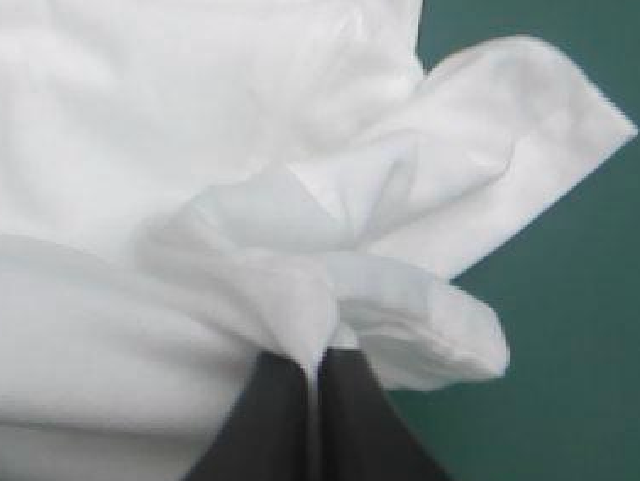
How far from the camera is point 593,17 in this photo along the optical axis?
0.268m

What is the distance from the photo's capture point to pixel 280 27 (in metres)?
0.259

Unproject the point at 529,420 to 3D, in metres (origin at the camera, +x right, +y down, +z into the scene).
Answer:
(0.064, 0.055, 0.264)

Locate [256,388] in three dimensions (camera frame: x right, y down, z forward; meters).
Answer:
(-0.008, 0.018, 0.105)

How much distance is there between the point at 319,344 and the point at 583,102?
164 mm

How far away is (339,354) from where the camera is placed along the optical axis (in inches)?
4.58

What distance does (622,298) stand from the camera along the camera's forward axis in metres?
0.265

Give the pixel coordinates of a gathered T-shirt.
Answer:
(99,161)

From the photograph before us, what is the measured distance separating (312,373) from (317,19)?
17.2 cm

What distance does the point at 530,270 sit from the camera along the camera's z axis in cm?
26.5

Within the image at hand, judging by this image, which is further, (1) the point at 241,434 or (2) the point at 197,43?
(2) the point at 197,43

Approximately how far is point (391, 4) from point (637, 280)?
0.380 ft

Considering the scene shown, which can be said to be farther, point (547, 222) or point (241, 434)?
point (547, 222)

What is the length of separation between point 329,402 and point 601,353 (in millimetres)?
182

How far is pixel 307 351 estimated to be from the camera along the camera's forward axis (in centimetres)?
12.1

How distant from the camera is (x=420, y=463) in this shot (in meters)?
0.089

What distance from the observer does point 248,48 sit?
257 millimetres
